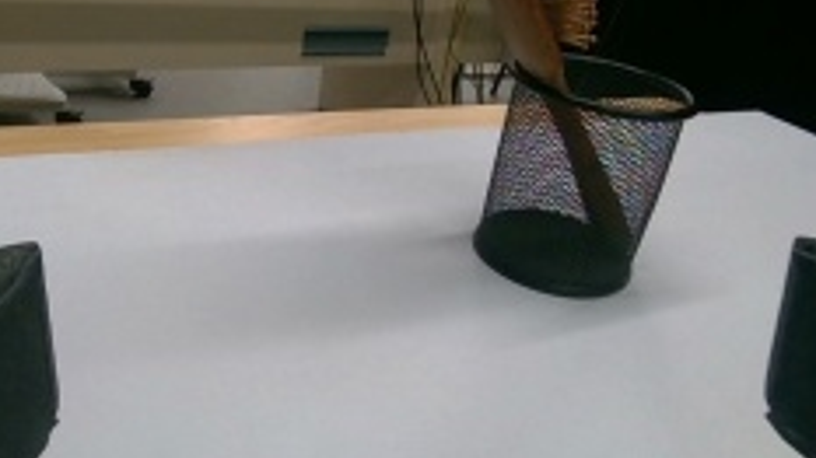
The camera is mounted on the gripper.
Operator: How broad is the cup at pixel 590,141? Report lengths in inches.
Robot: Roughly 3.0 in
